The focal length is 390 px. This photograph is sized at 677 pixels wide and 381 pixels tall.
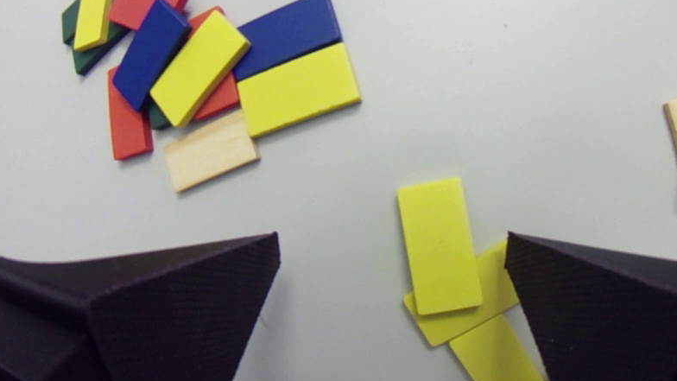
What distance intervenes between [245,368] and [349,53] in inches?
5.17

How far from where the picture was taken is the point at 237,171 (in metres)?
0.144

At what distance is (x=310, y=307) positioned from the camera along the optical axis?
14.1cm

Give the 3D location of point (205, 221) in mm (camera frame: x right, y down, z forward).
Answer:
(-53, 13, 149)

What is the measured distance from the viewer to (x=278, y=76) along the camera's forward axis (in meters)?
0.133

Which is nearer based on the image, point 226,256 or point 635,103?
point 226,256

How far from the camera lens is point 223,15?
0.142 meters

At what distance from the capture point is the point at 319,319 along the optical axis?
140 mm

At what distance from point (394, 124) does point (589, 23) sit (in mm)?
82

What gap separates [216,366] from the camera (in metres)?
0.083

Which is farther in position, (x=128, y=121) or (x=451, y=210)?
(x=128, y=121)

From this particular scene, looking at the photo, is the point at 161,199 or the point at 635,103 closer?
the point at 635,103

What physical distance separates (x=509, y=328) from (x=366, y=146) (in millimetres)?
80

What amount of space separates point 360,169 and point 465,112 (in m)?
0.040

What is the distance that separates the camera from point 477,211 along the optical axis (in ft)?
0.411

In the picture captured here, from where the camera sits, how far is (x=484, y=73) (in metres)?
0.122

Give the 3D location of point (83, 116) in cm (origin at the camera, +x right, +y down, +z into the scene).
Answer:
(-13.0, -3.2, 16.5)

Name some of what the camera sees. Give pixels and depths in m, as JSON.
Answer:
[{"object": "bench", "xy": [510, 32], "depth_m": 0.118}]
